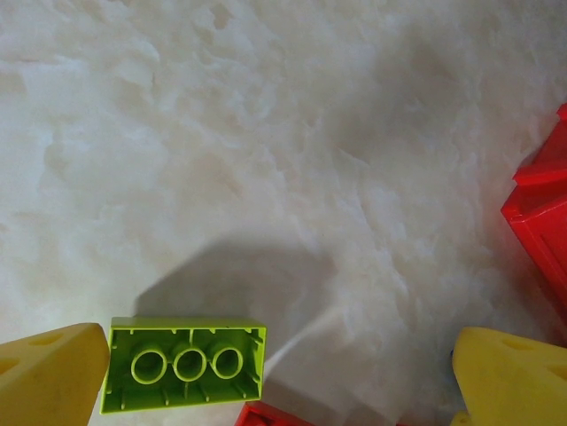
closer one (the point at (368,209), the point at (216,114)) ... the point at (216,114)
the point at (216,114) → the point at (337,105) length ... 75 mm
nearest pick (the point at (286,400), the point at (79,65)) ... the point at (79,65)
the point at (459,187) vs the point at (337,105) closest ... the point at (337,105)
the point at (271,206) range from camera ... 186 mm
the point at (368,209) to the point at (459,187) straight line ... 84 mm
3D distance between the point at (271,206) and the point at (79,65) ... 110 mm
